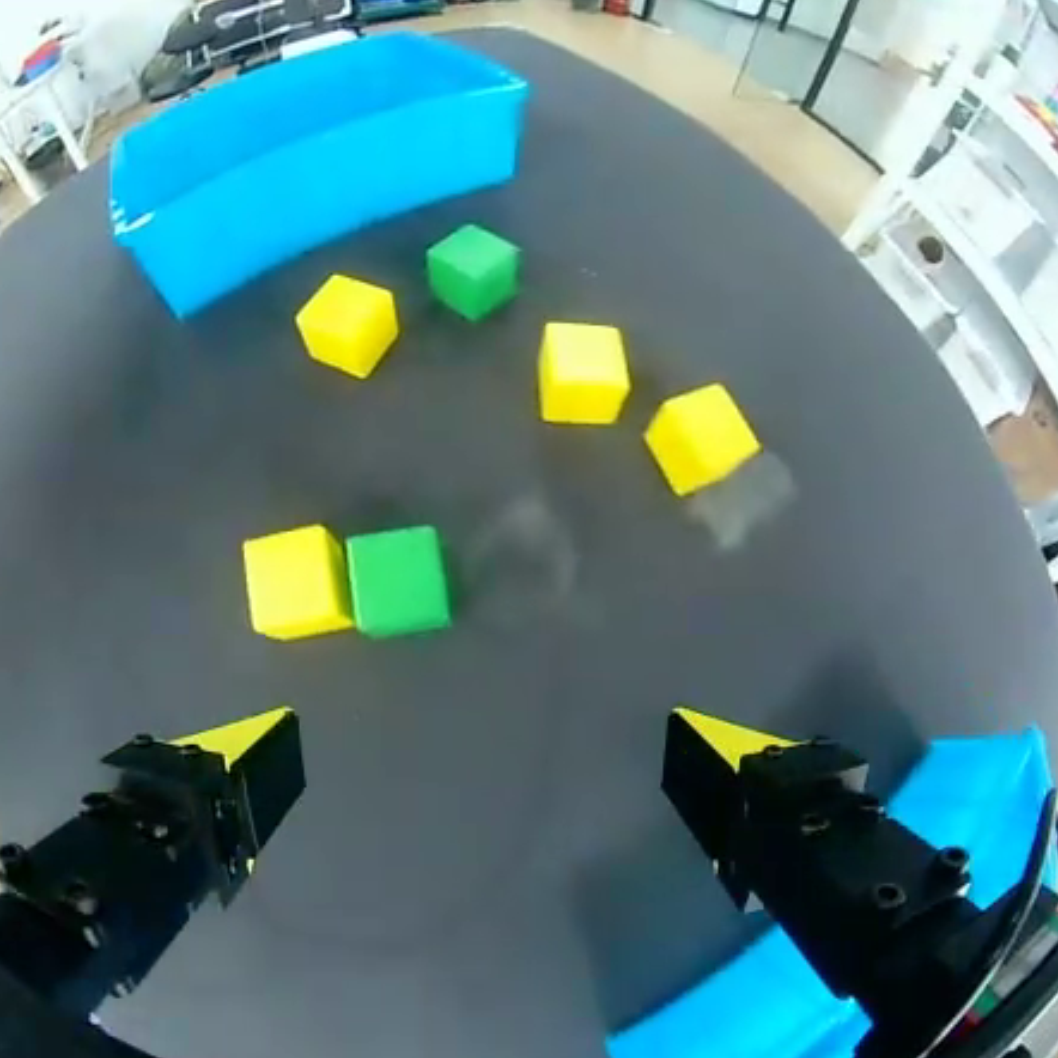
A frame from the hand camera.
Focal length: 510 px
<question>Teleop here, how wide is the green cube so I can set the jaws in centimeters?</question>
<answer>~3 centimetres</answer>
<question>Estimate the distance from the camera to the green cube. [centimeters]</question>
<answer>~15 centimetres</answer>
